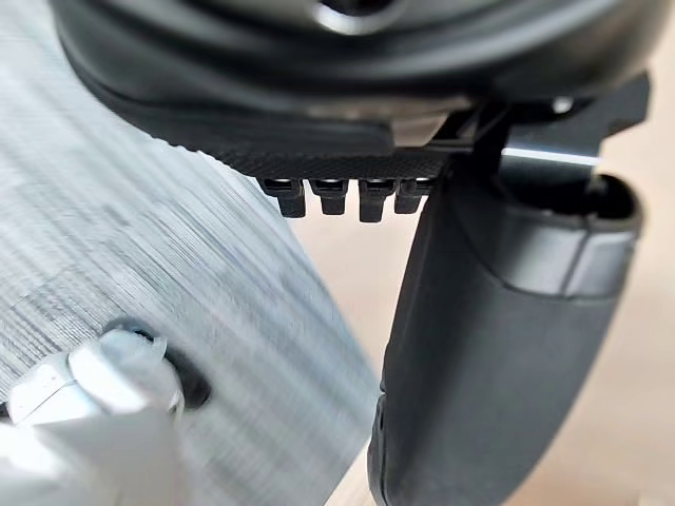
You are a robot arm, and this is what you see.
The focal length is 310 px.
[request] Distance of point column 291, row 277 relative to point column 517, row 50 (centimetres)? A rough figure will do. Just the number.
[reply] 63
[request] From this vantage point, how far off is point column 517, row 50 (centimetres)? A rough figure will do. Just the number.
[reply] 4
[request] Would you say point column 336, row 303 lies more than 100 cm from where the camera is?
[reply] nope
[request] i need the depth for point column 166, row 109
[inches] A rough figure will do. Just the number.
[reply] 2
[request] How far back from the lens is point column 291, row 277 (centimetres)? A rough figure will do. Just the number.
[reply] 65
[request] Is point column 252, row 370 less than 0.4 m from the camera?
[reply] nope
